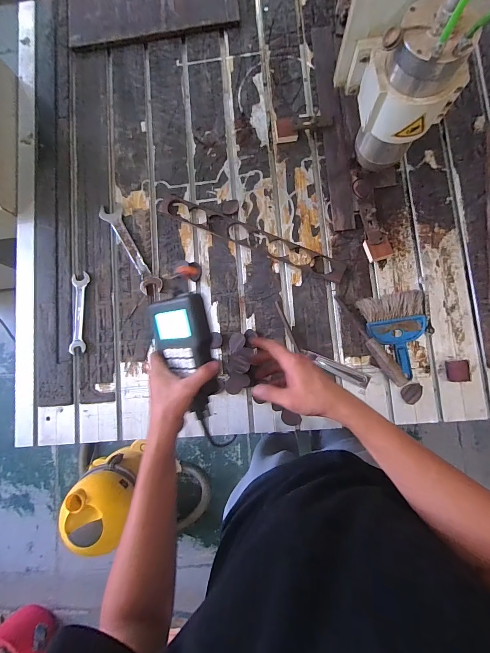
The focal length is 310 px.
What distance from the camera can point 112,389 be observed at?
2.345 feet

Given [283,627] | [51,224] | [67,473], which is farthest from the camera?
[67,473]

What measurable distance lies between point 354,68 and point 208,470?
1.446 meters

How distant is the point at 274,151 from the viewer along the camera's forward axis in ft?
2.450

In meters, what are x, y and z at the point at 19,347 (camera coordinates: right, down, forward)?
(-0.542, 0.049, 0.743)

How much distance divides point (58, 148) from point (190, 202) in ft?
1.240

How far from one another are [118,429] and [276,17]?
1.090m

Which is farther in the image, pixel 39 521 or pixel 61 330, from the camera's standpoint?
pixel 39 521

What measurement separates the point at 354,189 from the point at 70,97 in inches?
30.44

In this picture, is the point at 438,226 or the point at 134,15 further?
the point at 134,15

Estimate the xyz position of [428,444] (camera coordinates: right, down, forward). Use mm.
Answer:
(799, 513, 1344)

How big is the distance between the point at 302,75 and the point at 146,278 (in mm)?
630

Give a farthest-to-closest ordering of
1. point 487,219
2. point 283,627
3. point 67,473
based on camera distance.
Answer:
point 67,473
point 487,219
point 283,627

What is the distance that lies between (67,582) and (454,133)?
2.181 meters

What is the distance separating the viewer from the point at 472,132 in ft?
2.313

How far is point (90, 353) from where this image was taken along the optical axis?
2.380 ft

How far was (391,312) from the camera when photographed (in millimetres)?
664

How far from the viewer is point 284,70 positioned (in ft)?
2.527

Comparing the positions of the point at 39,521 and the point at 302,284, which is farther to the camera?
the point at 39,521

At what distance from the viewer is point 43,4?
2.725 feet

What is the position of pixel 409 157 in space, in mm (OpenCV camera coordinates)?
(382, -394, 718)

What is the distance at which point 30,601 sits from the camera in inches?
54.94

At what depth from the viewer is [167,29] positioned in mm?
805
